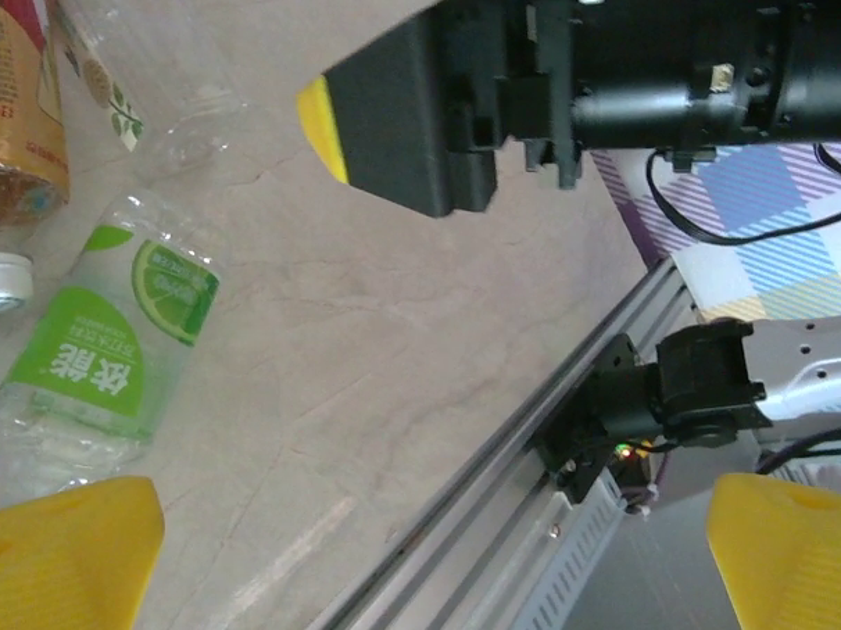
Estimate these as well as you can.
<question>Would light from a torch held at the white cap at x=15, y=262 have to travel right or left across the picture to reach the green lime label at x=176, y=289?</question>
<answer>right</answer>
<question>If the green lime label at x=176, y=289 and the white cap at x=15, y=262 were accidentally swapped, on which side of the white cap at x=15, y=262 would the green lime label at x=176, y=289 then be, left or right?</question>
<answer>left</answer>
